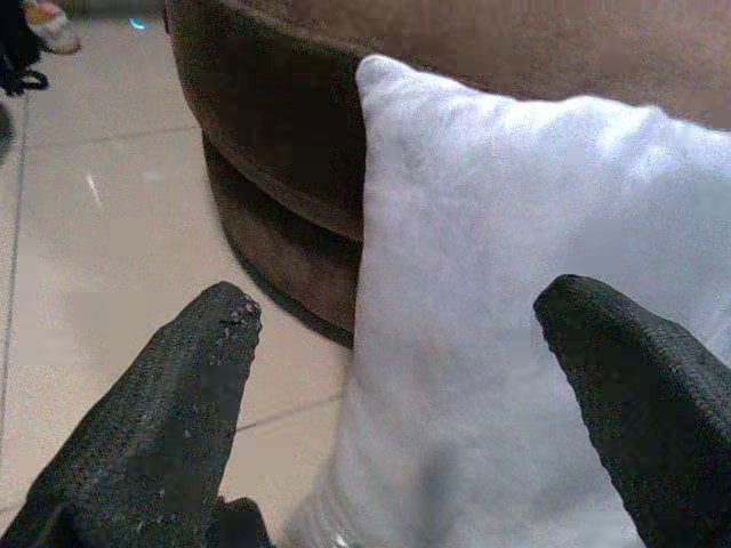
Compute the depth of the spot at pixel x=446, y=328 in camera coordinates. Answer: about 22.0 centimetres
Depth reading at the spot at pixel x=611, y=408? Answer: about 7.9 centimetres
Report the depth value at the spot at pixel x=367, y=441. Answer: about 27.1 centimetres
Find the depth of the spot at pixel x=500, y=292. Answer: about 20.9 centimetres
